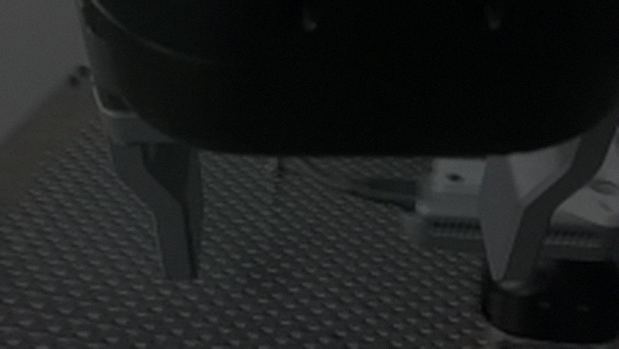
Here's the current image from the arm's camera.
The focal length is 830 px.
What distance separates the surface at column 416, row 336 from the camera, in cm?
59.4 centimeters.
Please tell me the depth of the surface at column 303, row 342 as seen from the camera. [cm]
57.3 centimeters.
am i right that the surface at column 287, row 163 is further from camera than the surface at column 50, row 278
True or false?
True.
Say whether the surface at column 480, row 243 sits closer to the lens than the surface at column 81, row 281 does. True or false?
True.
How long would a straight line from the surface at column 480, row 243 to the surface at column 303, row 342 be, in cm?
26.8 centimeters.
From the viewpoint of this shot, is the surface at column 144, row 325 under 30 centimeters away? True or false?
False.
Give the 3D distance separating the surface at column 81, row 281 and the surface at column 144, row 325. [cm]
6.7 centimeters.
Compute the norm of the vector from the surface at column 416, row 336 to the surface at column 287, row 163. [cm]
25.6 centimeters.
